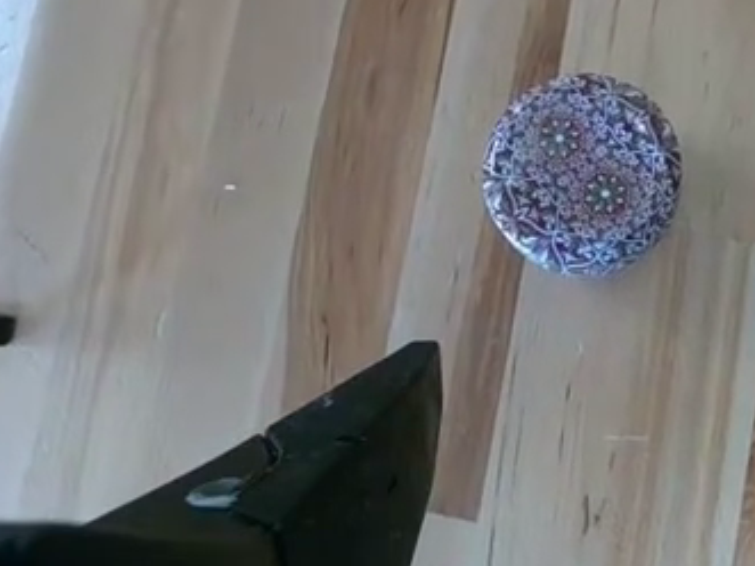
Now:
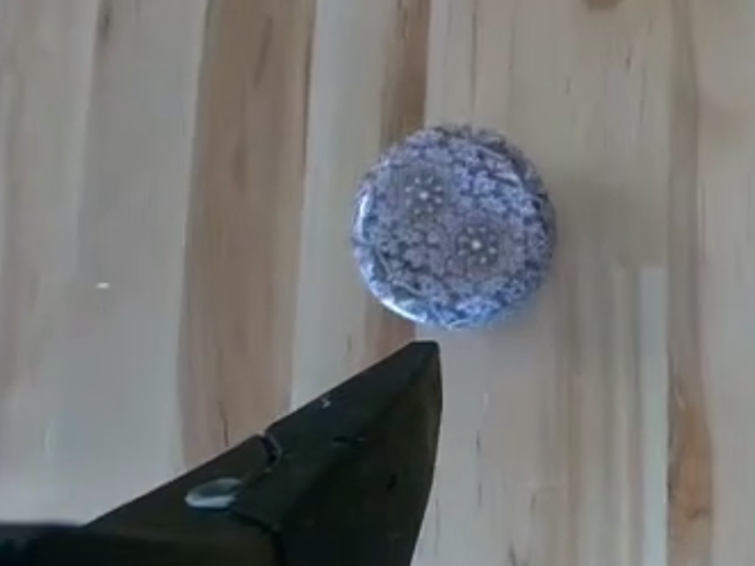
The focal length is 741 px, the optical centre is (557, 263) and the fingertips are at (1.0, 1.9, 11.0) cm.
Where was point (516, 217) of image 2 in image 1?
[647, 172]
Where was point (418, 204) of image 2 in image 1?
[553, 146]
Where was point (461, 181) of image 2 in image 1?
[598, 129]
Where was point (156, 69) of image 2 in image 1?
out of view
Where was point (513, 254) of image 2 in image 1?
[639, 207]
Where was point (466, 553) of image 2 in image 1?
[542, 498]
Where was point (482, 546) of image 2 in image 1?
[558, 493]
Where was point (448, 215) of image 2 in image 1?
[581, 161]
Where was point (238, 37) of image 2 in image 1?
out of view
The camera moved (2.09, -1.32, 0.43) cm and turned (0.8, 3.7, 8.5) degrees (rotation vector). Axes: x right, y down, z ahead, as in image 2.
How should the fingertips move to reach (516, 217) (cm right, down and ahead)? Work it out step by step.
In image 1: (647, 172)
Lens distortion: small
With the camera's turn undone = (647, 172) rotated by (-0.8, -3.7, -8.5) degrees = (585, 174)
Disparity in x = 585 - 516 = 69 px
Pixels from centre = 585 - 557 = 28 px
Depth = (focal length * move right - pixels from centre * move ahead) / disparity = (741 * 2.09 - 28 * 0.43) / 69 = (1548.69 - 12.04) / 69 = 1536.65 / 69 = 22.3 cm
Right of the camera = (x - centre x) * depth / focal length = (516 - 557) * 22.3 / 741 = -1.2 cm
Down from the camera = (y - centre y) * depth / focal length = (217 - 263) * 22.3 / 741 = -1.4 cm
Offset = (right, down, depth) - fingertips = (-1.2, -1.4, 22.3) - (1.0, 1.9, 11.0) = (-2.2, -3.3, 11.3) cm
Between the fingers? no
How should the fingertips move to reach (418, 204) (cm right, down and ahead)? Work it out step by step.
In image 1: (553, 146)
Lens distortion: small
With the camera's turn undone = (553, 146) rotated by (-0.8, -3.7, -8.5) degrees = (489, 162)
Disparity in x = 489 - 418 = 71 px
Pixels from centre = 489 - 557 = -68 px
Depth = (focal length * move right - pixels from centre * move ahead) / disparity = (741 * 2.09 - (-68) * 0.43) / 71 = (1548.69 - (-29.24)) / 71 = 1577.93 / 71 = 22.2 cm
Right of the camera = (x - centre x) * depth / focal length = (418 - 557) * 22.2 / 741 = -4.2 cm
Down from the camera = (y - centre y) * depth / focal length = (204 - 263) * 22.2 / 741 = -1.8 cm
Offset = (right, down, depth) - fingertips = (-4.2, -1.8, 22.2) - (1.0, 1.9, 11.0) = (-5.2, -3.7, 11.2) cm
Between the fingers? no
